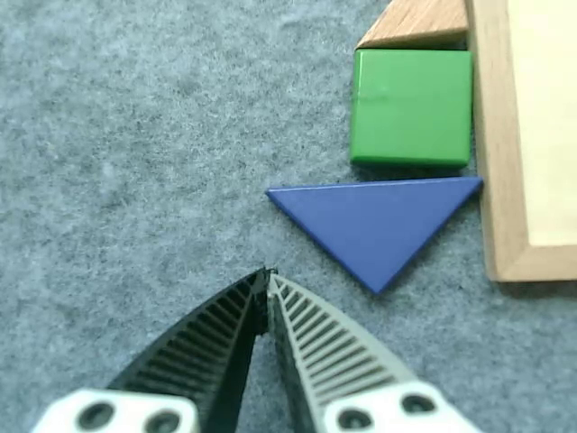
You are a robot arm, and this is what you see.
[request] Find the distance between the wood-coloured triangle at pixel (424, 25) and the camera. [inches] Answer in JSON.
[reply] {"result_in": 4.7}
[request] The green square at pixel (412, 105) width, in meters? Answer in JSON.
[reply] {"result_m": 0.034}
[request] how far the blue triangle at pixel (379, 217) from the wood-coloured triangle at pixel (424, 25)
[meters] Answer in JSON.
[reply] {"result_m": 0.057}
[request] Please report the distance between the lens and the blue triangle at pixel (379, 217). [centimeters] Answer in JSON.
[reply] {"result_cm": 11.6}
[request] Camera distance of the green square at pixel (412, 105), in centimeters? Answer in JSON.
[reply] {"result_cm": 11.7}
